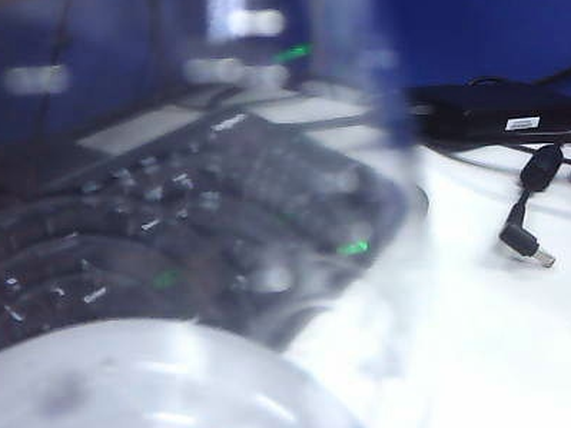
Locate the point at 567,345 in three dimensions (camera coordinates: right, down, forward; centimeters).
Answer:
(11.6, 5.4, 27.3)

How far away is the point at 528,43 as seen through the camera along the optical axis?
0.58 m

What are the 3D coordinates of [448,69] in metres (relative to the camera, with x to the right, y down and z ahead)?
(0.160, -0.142, 0.637)

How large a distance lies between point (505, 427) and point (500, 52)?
44.4cm

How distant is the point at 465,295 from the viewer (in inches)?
11.85

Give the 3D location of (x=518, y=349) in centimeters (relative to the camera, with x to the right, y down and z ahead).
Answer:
(9.5, 5.5, 27.1)

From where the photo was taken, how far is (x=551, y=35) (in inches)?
22.42

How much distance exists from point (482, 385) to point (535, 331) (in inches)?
1.68

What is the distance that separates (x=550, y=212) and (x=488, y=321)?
10.4cm

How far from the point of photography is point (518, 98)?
0.46 metres

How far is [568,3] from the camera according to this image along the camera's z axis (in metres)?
0.55

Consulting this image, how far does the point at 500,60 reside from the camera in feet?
1.98

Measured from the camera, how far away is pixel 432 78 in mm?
650

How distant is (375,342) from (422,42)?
439 mm

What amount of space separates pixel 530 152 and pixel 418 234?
123 mm

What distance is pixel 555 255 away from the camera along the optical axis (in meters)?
0.33

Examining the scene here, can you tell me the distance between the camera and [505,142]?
1.407 ft

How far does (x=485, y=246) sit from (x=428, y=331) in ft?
0.24
